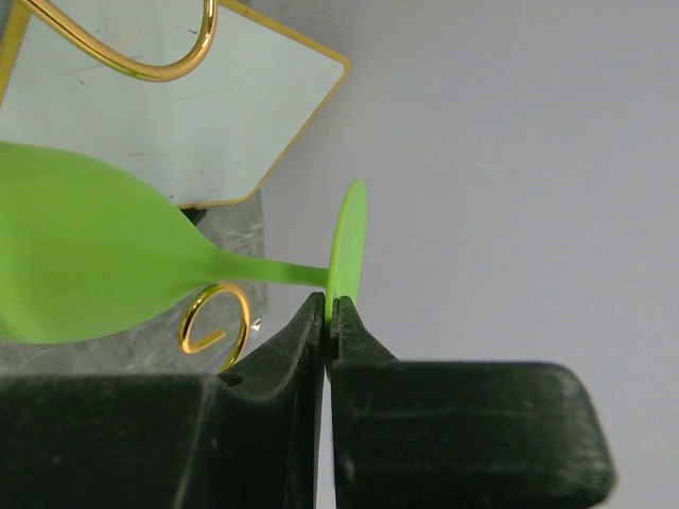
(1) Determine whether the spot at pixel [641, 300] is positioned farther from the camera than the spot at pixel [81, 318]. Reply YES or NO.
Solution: YES
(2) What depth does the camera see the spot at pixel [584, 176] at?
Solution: 37.6 centimeters
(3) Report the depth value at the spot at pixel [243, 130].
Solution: 39.7 centimeters
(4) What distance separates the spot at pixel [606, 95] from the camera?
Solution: 34.3 centimeters
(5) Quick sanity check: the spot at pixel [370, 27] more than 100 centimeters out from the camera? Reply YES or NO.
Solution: NO
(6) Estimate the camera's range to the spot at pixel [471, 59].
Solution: 38.2 centimeters
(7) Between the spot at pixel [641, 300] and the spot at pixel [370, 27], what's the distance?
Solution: 37.3 centimeters
